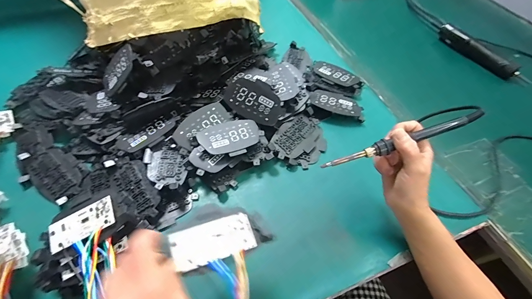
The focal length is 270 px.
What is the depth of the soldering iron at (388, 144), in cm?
34.8
